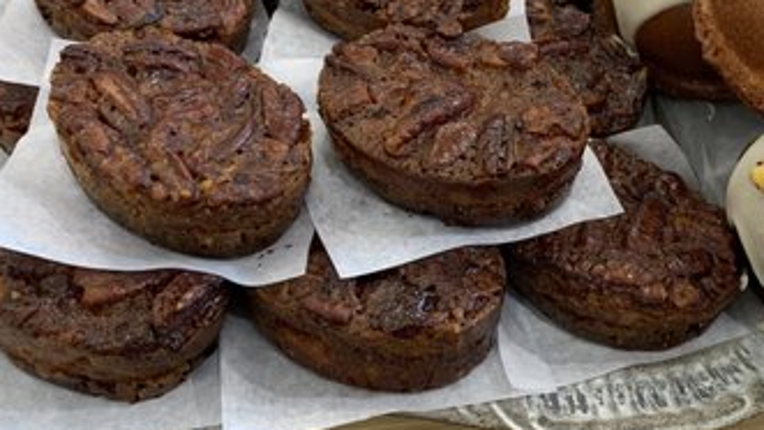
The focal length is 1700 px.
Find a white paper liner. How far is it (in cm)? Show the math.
Position in the image: (405, 230)
Endpoints: (312, 183), (617, 211)
Size in pixels = √((617 - 312)² + (211 - 183)²) = 306 px
Actual size ≈ 9.7 cm
Depth = focal length × actual size / size in pixels = 1700 × 9.7 / 306 = 53.9 cm
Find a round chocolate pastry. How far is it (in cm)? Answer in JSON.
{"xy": [93, 320], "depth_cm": 51.0}
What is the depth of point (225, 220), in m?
0.510
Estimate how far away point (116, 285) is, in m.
0.513
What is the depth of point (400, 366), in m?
0.526
